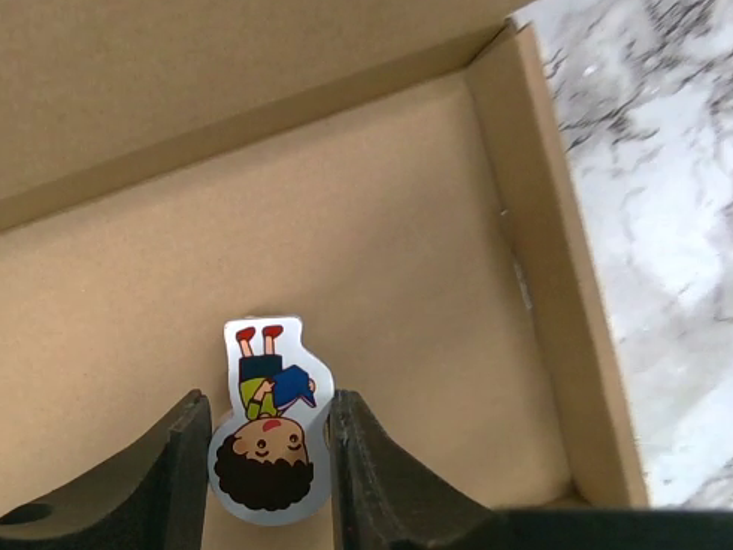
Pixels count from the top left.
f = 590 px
distance from fingertips to the small cartoon-child sticker:
18 mm
end effector tip to the box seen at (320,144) distance:
76 mm
